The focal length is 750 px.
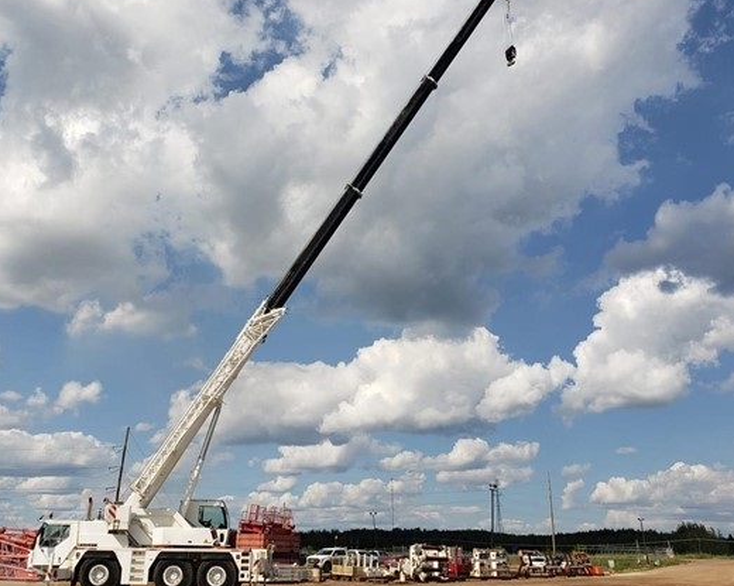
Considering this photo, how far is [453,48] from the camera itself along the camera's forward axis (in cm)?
2985

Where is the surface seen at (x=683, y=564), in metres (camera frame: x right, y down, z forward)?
(29.56, 25.25, 70.27)

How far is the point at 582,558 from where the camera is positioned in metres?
56.7

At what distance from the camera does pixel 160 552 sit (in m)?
27.0

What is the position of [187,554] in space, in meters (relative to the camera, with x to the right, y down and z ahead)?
(-6.49, 9.40, 27.06)

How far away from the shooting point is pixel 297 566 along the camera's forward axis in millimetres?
29451

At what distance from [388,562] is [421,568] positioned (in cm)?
233

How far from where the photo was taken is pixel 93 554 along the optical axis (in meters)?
27.0

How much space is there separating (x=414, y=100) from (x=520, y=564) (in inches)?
1430

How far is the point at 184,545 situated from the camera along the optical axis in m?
27.1

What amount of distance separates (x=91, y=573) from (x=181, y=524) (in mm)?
3504

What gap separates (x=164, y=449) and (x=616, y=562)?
5533 centimetres

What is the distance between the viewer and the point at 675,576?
48.4 m

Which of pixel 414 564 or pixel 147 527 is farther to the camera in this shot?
pixel 414 564

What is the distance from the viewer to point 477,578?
149 ft

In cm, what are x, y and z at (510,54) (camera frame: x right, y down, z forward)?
(571, -952, 2976)

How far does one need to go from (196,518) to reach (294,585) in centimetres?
1123

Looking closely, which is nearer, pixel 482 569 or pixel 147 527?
pixel 147 527

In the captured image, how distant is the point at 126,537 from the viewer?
27.1m

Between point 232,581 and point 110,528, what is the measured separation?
15.6 ft

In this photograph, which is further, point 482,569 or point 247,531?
point 482,569
